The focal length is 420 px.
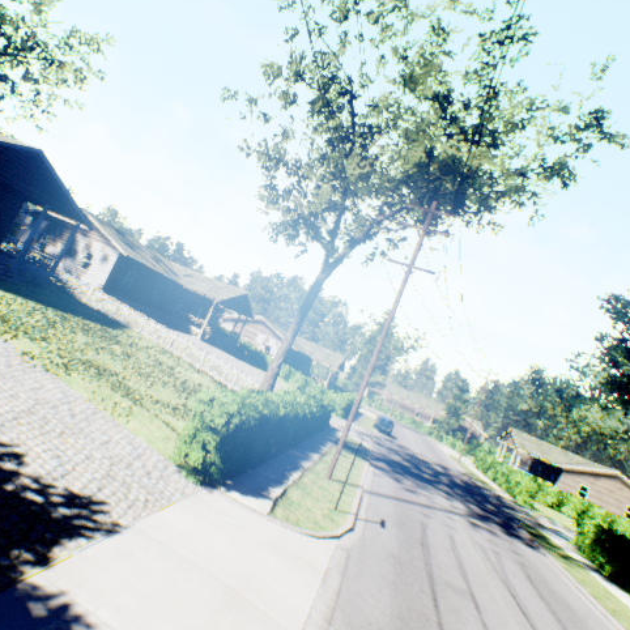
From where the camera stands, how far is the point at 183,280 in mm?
43160

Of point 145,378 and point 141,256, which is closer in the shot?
point 145,378

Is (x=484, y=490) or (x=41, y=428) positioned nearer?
(x=41, y=428)

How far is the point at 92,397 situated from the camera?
38.8 feet

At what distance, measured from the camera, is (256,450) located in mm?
13113

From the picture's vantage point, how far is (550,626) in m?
12.7

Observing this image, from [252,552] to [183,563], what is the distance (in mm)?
1805

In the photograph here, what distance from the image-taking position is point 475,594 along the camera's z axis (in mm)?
12379

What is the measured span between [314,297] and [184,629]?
1831cm

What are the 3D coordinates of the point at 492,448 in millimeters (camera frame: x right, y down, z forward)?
(32258, 24322, 84122)

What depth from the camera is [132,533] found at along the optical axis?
7201 millimetres

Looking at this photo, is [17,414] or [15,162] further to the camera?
[15,162]

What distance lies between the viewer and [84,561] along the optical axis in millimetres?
6004

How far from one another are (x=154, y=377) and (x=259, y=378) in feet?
62.0

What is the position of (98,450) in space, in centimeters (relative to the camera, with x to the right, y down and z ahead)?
(-484, 297, 920)

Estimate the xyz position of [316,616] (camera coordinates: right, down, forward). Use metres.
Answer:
(-0.03, 4.99, 7.57)

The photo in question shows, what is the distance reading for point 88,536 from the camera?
654 centimetres

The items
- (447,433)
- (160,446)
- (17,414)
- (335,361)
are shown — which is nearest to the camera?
(17,414)

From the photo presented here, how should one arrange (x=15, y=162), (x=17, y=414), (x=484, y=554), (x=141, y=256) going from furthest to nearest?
(x=141, y=256)
(x=15, y=162)
(x=484, y=554)
(x=17, y=414)

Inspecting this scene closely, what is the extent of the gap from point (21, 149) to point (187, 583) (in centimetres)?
2130

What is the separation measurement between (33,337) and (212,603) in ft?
37.7

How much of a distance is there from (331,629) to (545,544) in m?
21.8

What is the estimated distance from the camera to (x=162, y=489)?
9.24 m
